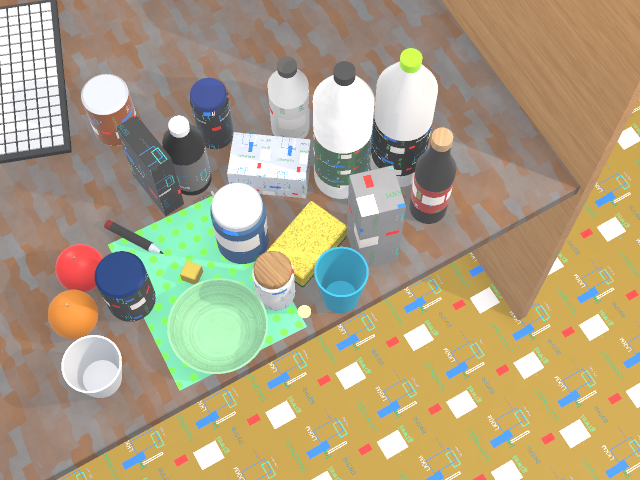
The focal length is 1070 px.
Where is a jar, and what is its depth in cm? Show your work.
Location: (239, 223)
Edges: (213, 227), (265, 219)
Span in the image = √((265 − 213)² + (227 − 219)²) = 53 px
Physical span ≈ 7.8 cm
Distance = focal length × physical span / span in the image = 1070 × 7.8 / 53 = 157.5 cm
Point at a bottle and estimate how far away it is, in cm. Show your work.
Location: (341, 129)
Edges: (313, 130), (371, 130)
Span in the image = 371 − 313 = 58 px
Physical span ≈ 8.4 cm
Distance = focal length × physical span / span in the image = 1070 × 8.4 / 58 = 155.0 cm
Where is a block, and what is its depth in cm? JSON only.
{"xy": [191, 272], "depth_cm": 164.2}
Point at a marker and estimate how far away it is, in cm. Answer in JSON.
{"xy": [131, 236], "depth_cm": 167.7}
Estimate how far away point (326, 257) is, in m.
1.580
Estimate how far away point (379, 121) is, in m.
1.573
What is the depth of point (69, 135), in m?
1.757
